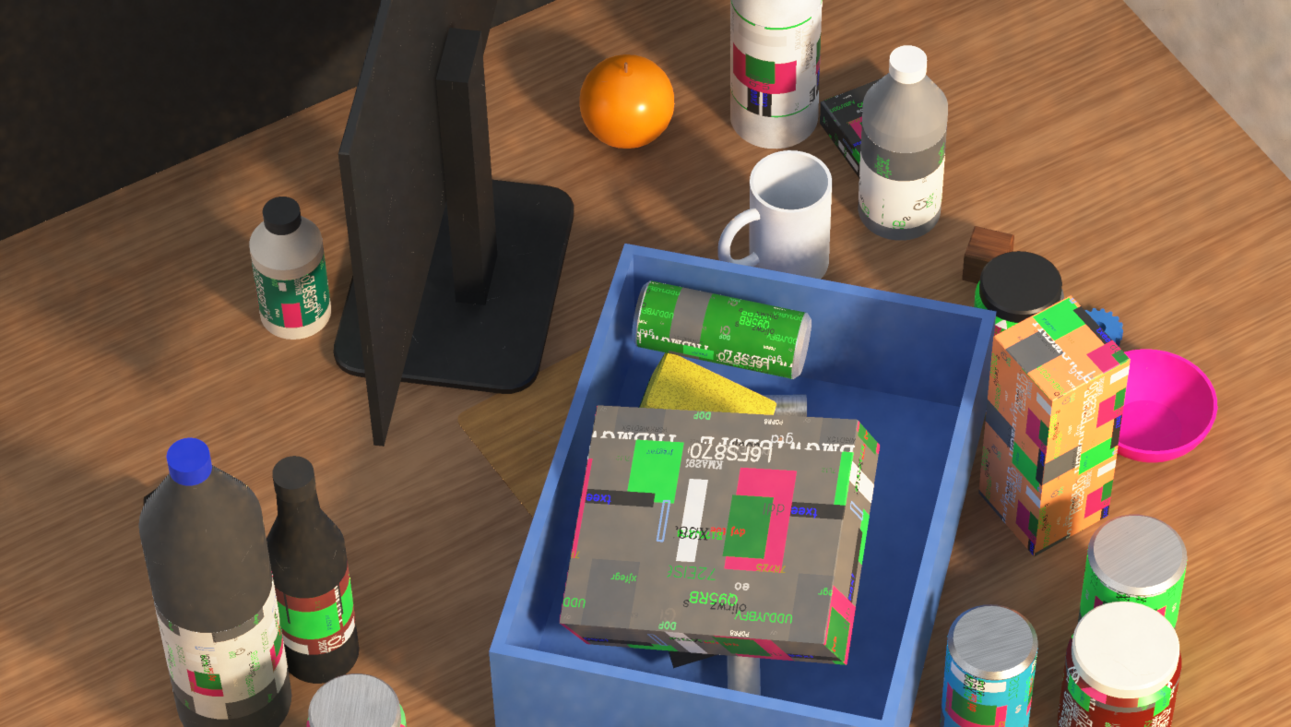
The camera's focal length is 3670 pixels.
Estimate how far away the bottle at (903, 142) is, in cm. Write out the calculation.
Real size ≈ 6.8 cm
Edges: (861, 140), (945, 145)
Size in pixels = √((945 - 861)² + (145 - 140)²) = 84 px
Distance from the camera = focal length × real size / size in pixels = 3670 × 6.8 / 84 = 297.1 cm
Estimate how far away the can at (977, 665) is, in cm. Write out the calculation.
Real size ≈ 6.5 cm
Edges: (945, 663), (1034, 671)
Size in pixels = √((1034 - 945)² + (671 - 663)²) = 89 px
Distance from the camera = focal length × real size / size in pixels = 3670 × 6.5 / 89 = 268.0 cm
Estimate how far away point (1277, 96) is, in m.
3.07
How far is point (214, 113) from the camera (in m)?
3.12
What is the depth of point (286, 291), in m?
2.97
